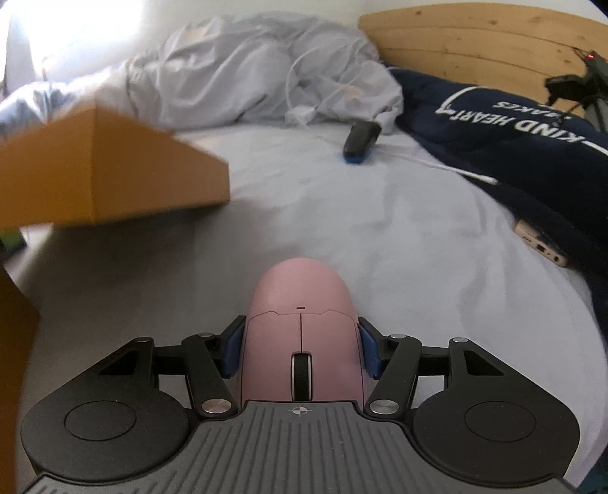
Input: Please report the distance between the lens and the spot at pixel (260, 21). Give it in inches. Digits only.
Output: 27.6
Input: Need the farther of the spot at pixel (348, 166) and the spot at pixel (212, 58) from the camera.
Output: spot at pixel (212, 58)
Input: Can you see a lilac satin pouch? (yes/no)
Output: no
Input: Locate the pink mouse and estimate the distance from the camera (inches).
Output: (300, 334), 4.2 inches
